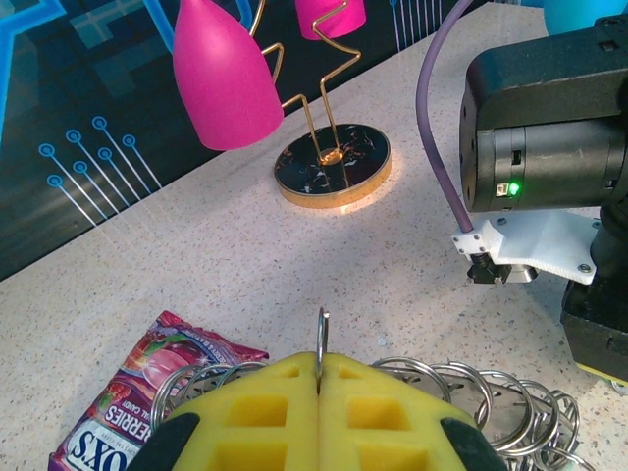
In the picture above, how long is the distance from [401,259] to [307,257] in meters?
0.101

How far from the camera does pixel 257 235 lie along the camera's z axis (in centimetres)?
46.4

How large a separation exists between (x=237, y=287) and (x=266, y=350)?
0.289 feet

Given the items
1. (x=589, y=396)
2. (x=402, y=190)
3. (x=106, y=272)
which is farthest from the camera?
(x=106, y=272)

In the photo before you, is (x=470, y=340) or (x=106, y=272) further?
(x=106, y=272)

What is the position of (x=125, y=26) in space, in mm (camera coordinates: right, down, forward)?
(-237, -261, 473)

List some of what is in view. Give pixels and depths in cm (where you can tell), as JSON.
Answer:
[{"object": "purple snack packet", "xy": [137, 392], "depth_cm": 31.9}, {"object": "keyring", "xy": [321, 337]}]

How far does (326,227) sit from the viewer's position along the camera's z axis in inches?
17.45

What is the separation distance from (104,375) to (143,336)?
61 mm

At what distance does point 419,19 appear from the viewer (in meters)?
0.709

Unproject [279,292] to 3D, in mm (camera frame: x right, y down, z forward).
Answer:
(-36, 60, 395)

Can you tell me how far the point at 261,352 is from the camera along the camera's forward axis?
340 mm

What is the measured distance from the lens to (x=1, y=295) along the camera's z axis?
512 millimetres

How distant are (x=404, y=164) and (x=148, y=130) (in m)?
0.366

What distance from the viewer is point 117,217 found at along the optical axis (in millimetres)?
571

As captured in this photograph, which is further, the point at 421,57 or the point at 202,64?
the point at 421,57

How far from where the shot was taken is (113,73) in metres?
0.491

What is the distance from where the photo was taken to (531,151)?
148 mm
